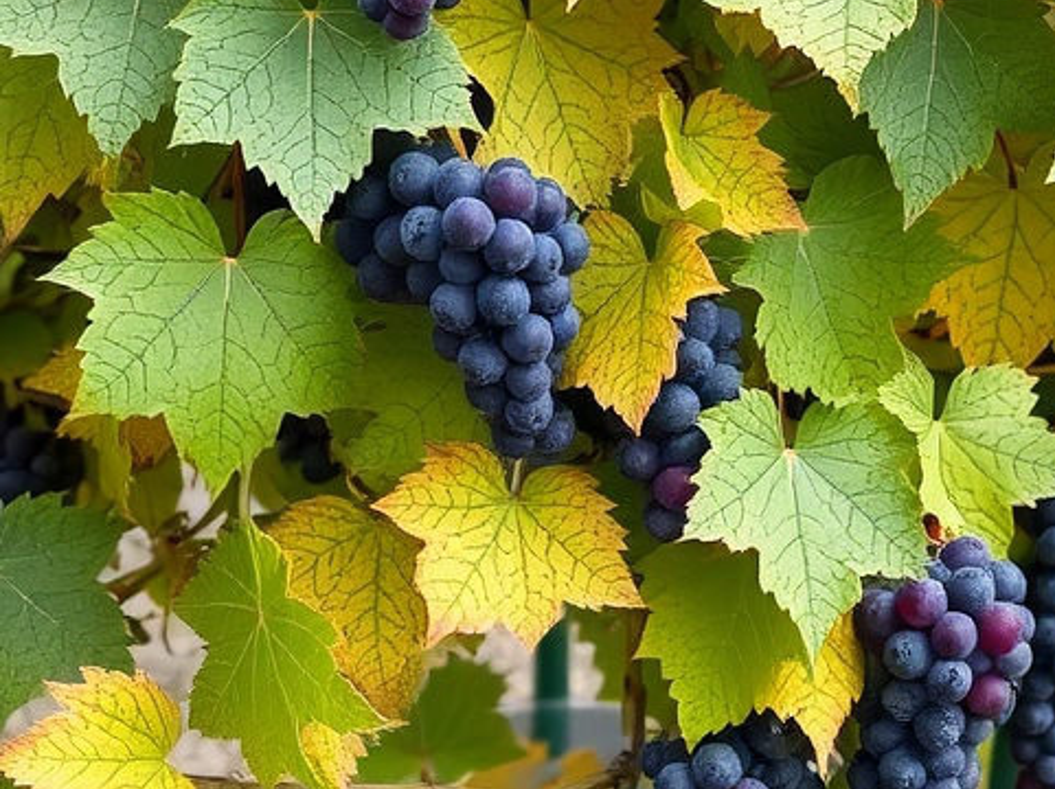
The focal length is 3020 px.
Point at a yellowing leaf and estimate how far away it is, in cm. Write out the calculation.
Position in the image: (509, 544)
Edge pixels: (378, 502), (632, 581)
Size in pixels = √((632 − 378)² + (581 − 502)²) = 266 px
Physical size ≈ 11.1 cm
Depth = focal length × physical size / size in pixels = 3020 × 11.1 / 266 = 126.0 cm
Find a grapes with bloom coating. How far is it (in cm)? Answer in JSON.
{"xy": [928, 717], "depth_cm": 127.4}
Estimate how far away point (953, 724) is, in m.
1.272
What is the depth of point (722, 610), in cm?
126.9
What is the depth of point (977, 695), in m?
1.277
